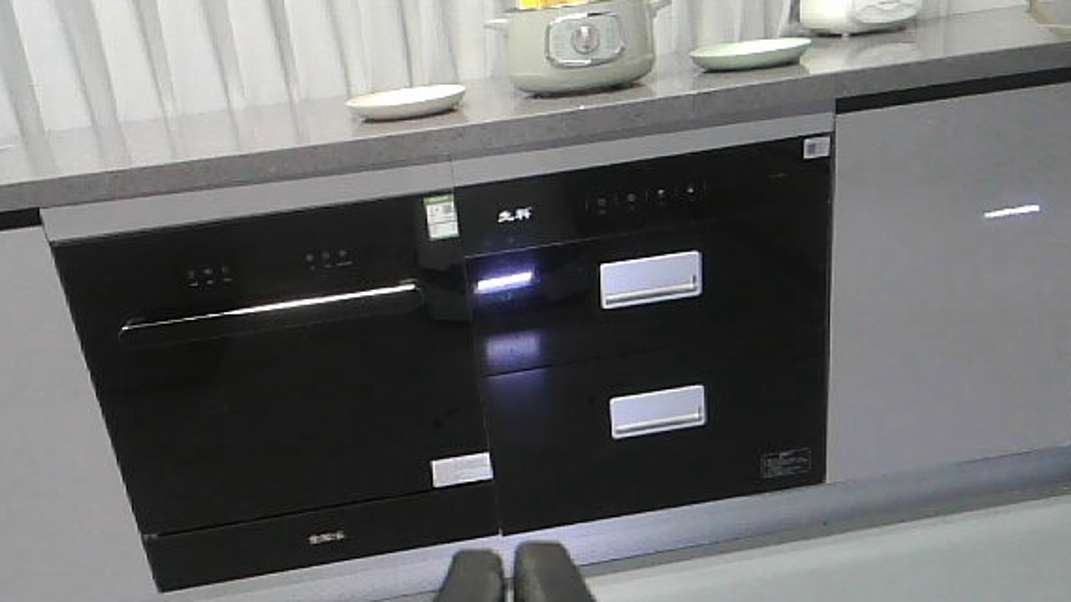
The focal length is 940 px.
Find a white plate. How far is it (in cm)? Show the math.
Position in the image: (431, 98)
Endpoints: (353, 109), (461, 96)
Apparent size = √((461 - 353)² + (109 - 96)²) = 109 px
Actual size ≈ 16.9 cm
Distance from the camera = focal length × actual size / apparent size = 940 × 16.9 / 109 = 145.7 cm
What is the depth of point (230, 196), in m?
1.358
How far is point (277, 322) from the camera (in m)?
1.419
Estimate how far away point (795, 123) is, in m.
1.417
